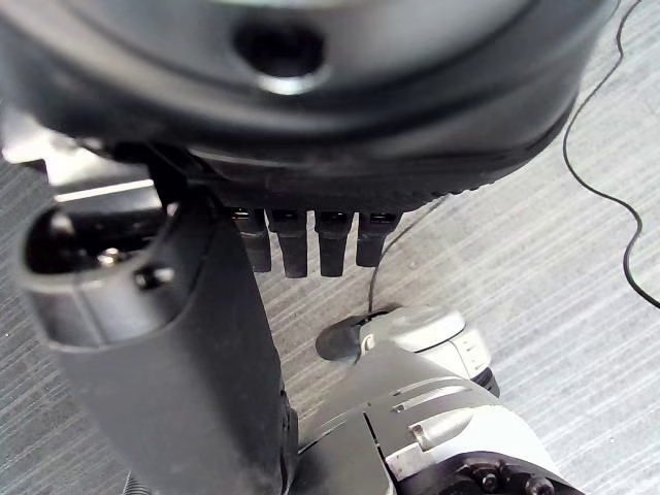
Operator: What's the difference between how far the point at [574, 339] is and how far the point at [391, 458] is from the camera (centimeters)? Digits only.
Robot: 44.6
Operator: At what distance from the camera does the point at [560, 389] appear (centimeters)? Digits only.
Robot: 57.5
Operator: How far away does the point at [285, 424] sit from the point where this was shot (centimeters)? Digits only.
Robot: 8.5
Operator: For this photo, is the point at [498, 250] or the point at [245, 387] closer to the camera?
Robot: point at [245, 387]
Operator: How much is the distance from the point at [498, 250] to the point at [574, 339] (centimeters)? Digits only.
Robot: 21.0
